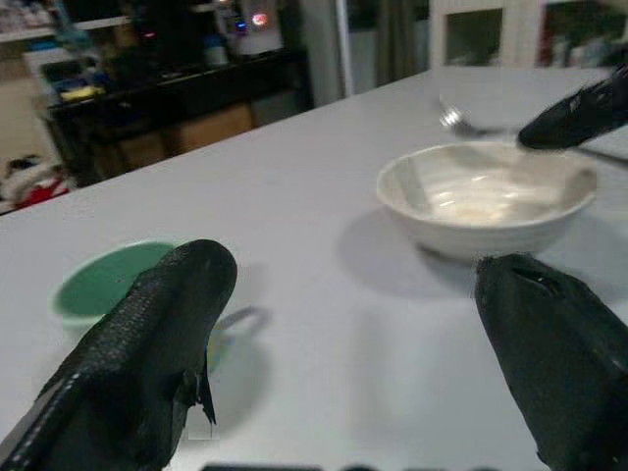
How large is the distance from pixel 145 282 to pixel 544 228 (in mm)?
266

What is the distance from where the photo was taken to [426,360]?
0.260 m

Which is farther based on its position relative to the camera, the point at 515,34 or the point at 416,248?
the point at 515,34

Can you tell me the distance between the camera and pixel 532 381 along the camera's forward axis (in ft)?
0.255

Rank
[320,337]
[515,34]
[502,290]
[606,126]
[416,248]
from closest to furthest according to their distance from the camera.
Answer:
[502,290] → [606,126] → [320,337] → [416,248] → [515,34]

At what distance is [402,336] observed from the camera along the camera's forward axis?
0.281 m

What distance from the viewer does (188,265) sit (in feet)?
0.270

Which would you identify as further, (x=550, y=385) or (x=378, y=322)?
(x=378, y=322)

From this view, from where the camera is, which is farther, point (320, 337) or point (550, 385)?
point (320, 337)

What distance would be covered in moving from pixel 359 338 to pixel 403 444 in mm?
81

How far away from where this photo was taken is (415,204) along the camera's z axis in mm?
388

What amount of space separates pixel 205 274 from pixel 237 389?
20.3 cm

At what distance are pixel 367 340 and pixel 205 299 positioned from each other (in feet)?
0.708

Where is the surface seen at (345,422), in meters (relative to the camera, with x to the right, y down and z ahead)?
(0.016, 0.107, 0.233)

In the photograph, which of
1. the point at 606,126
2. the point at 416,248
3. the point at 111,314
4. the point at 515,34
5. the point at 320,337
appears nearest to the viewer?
the point at 111,314

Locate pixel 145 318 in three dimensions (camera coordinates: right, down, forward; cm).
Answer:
(-2.8, 1.3, 6.5)

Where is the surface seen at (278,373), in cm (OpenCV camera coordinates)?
(-2.7, 9.1, 27.0)

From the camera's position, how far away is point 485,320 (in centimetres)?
9.7

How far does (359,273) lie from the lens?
0.348 meters

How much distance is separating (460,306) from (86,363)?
27.8 cm

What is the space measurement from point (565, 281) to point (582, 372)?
0.059ft

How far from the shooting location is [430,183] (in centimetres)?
40.5

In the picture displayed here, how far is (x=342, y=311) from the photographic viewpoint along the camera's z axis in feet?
1.022
